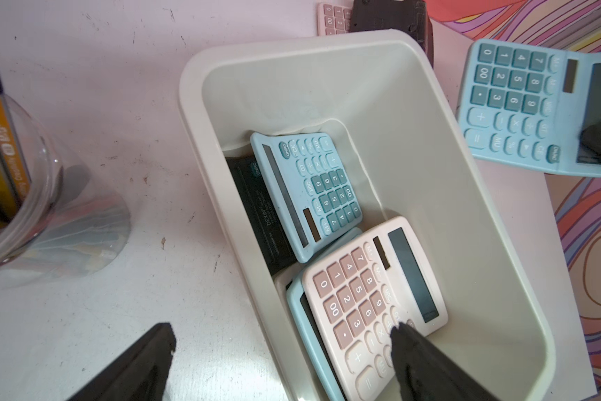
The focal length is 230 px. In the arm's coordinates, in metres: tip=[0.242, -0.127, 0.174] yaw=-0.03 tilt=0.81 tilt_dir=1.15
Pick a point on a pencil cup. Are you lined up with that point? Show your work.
Pencil cup: at (20, 218)
Spot straight below the gripper: (263, 327)
Offset right in the picture ≈ -0.098 m
Offset up in the picture ≈ 0.042 m
Picture right, in the arm's axes = (cos(yaw), sin(yaw)) = (cos(-0.03), sin(-0.03)) = (1.000, -0.030)
Picture up, in the arm's axes = (-sin(yaw), cos(yaw)) = (0.030, 1.000)
Move = offset right × picture right + offset up × picture up = -0.098 × (1.000, -0.030) + 0.042 × (0.030, 1.000) = (-0.097, 0.045) m
Target = tip + move = (0.242, -0.127) + (-0.097, 0.045) = (0.145, -0.082) m
Distance to move = √((-0.097)² + 0.045²) = 0.107 m
Lined up (within 0.02 m)? 0.107 ≥ 0.02, so no
